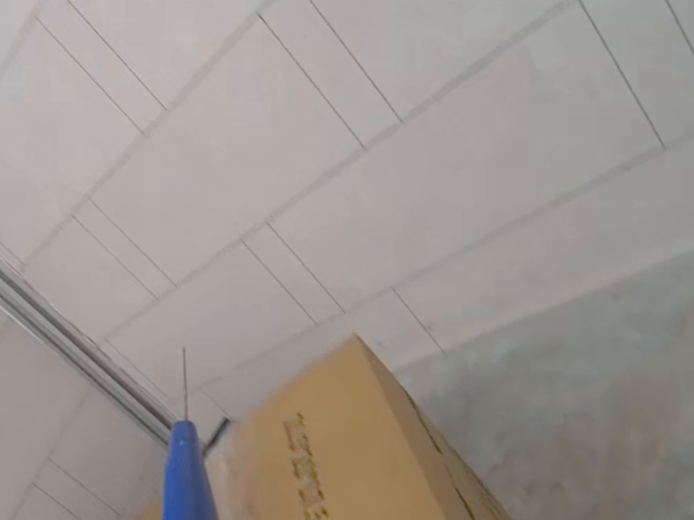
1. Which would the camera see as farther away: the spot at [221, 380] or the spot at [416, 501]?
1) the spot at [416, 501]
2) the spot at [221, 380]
2
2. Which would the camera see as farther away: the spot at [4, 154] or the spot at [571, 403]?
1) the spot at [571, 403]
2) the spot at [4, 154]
2
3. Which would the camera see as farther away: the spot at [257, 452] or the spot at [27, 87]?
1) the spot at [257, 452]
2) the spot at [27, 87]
2
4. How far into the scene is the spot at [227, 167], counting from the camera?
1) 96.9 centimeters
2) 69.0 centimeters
2
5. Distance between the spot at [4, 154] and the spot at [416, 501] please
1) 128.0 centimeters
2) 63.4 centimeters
2
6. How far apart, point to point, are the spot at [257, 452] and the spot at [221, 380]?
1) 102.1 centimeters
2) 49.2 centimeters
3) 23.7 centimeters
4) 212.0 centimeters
2
